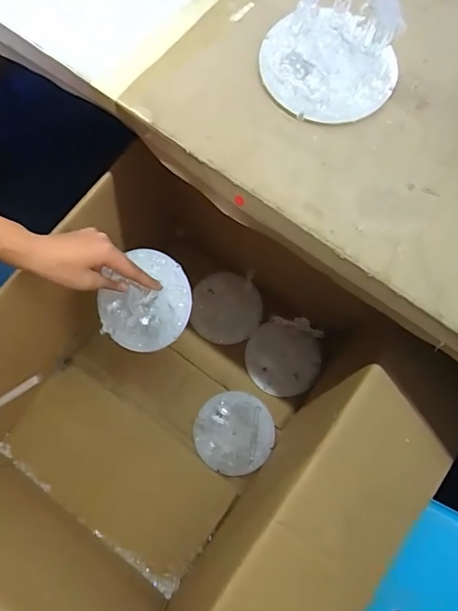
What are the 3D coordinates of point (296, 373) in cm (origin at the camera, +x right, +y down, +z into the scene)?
(11.1, 11.2, 74.8)

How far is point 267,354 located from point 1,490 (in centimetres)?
43.6

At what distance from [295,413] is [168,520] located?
0.266 metres

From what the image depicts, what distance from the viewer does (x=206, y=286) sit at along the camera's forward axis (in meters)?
0.805

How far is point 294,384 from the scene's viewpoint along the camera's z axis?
748mm

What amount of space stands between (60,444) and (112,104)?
21.53 inches

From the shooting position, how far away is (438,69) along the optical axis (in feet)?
1.411

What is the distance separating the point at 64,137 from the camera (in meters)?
0.784

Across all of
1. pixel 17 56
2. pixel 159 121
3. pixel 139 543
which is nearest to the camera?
pixel 159 121

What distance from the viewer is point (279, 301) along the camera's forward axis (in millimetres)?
784

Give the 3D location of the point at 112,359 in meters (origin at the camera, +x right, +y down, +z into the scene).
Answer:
(-0.197, 0.092, 0.764)

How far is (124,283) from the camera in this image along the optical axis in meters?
0.487

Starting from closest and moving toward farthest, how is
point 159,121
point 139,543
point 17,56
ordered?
point 159,121, point 17,56, point 139,543

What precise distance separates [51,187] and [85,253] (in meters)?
0.459

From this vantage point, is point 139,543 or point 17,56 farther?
point 139,543

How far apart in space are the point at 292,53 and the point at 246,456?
1.701 feet

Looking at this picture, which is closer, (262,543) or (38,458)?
(262,543)

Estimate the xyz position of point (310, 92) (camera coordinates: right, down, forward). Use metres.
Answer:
(0.075, -0.194, 0.412)

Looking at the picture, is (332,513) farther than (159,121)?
Yes

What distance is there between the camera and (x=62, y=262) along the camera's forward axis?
0.436 metres

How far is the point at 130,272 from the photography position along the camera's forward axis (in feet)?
1.569

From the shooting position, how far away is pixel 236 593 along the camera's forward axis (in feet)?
1.376

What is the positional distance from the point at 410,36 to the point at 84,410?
2.228 feet
